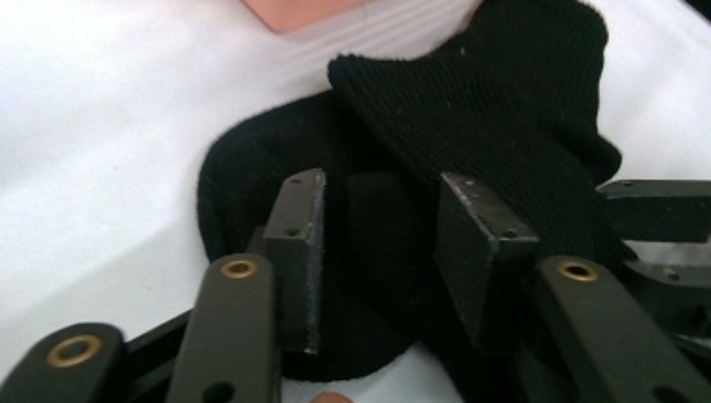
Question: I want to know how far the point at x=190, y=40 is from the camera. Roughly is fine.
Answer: 5 in

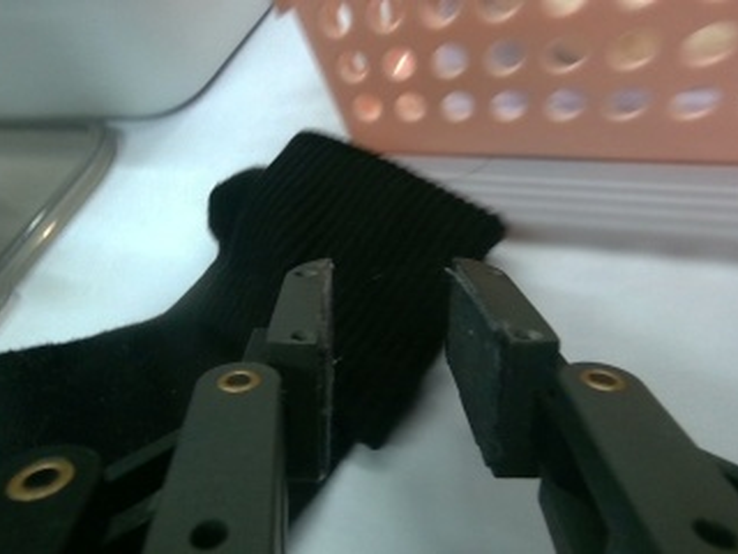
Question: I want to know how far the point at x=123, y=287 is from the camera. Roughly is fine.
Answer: 7 in

